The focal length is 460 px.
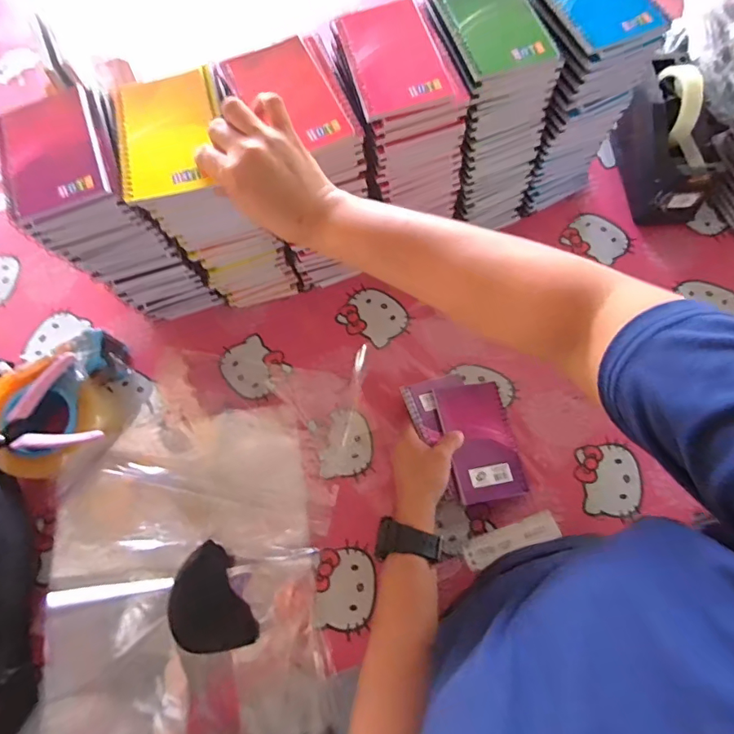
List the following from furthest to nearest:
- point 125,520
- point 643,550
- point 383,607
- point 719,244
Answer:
point 719,244 → point 125,520 → point 383,607 → point 643,550

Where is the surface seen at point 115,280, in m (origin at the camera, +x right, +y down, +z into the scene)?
(-0.277, -0.096, 0.503)

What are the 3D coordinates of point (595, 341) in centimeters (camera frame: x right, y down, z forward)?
(14.4, -1.6, 28.7)

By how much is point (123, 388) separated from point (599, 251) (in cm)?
63.2

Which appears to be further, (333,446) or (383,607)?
(333,446)

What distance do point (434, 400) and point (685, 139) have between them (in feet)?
1.44

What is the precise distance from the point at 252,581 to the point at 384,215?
0.39 metres

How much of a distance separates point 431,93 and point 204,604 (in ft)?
1.75

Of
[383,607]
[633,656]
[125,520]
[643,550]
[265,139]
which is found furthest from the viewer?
[125,520]

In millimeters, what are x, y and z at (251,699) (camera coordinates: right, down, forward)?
(-111, 319, 439)

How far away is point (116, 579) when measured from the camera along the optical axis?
18.54 inches

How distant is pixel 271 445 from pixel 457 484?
21.3cm

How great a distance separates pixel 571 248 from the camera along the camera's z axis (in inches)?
24.29

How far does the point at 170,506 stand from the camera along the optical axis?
499 mm

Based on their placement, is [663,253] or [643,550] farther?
[663,253]

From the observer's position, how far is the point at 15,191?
15.73 inches

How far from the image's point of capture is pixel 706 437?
21.9cm

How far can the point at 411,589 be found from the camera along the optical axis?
0.41m

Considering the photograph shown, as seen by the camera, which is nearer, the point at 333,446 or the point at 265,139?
the point at 265,139

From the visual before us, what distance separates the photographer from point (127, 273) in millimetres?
500

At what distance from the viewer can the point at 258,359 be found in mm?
569

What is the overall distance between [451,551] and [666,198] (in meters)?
0.50

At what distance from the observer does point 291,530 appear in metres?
0.50
